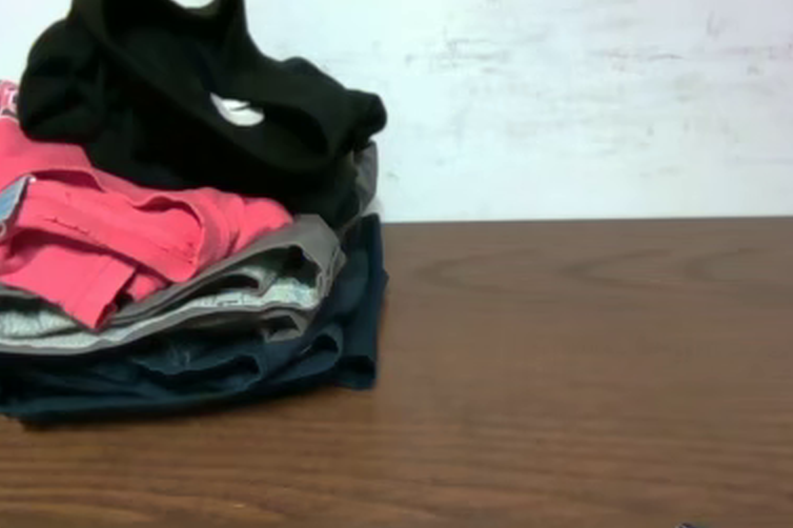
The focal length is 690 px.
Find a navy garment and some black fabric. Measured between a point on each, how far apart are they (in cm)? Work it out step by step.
Navy garment: at (181, 371), depth: about 35.4 cm
Black fabric: at (131, 59), depth: about 32.9 cm
Gap in the image plane: about 15.3 cm
Depth gap = 35.4 - 32.9 = 2.5 cm
Total distance = sqrt(gap in the image plane^2 + depth gap^2) = sqrt(15.3^2 + 2.5^2) = 15.5 cm
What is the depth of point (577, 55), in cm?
54.3
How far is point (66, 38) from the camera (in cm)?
37.7
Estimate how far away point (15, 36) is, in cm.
54.8
